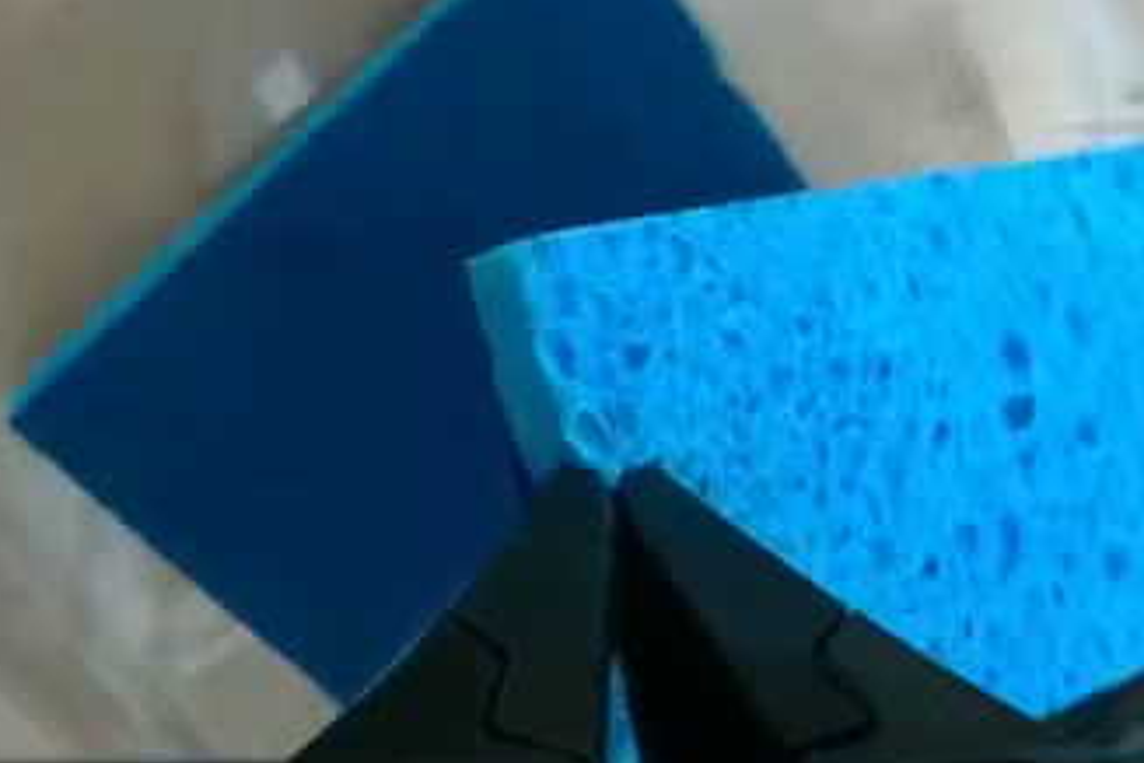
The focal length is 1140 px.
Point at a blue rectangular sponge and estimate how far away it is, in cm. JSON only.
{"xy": [264, 407], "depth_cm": 15.0}
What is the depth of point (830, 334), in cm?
11.5
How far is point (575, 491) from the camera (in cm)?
9.9
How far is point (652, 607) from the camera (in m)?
0.088
